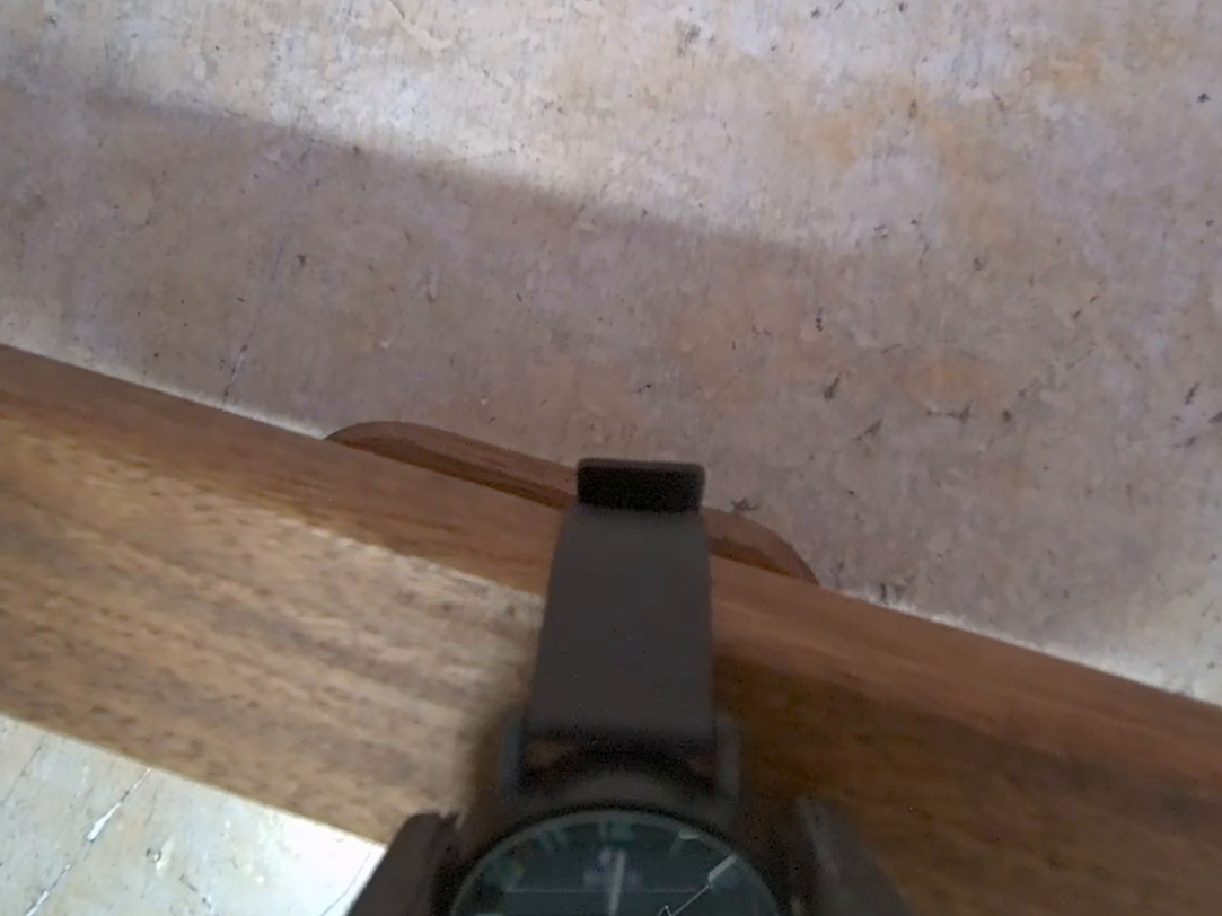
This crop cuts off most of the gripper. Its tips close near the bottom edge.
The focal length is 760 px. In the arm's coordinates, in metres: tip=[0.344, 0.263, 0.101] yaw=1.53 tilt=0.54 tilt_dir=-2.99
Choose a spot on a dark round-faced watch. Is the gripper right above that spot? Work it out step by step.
Dark round-faced watch: pixel (620, 900)
Spot straight below the gripper: (619, 874)
Error right in the picture ≈ 0.002 m
Error up in the picture ≈ 0.004 m
Picture right, in the arm's axes = (cos(yaw), sin(yaw)) = (cos(1.53), sin(1.53)) = (0.041, 0.999)
Picture up, in the arm's axes = (-sin(yaw), cos(yaw)) = (-0.999, 0.041)
Move = error right × picture right + error up × picture up = 0.002 × (0.041, 0.999) + 0.004 × (-0.999, 0.041) = (-0.004, 0.002) m
Target = tip + move = (0.344, 0.263) + (-0.004, 0.002) = (0.340, 0.265) m
Distance to move = √((-0.004)² + 0.002²) = 0.004 m
Lined up (within 0.02 m)? 0.004 < 0.02, so yes
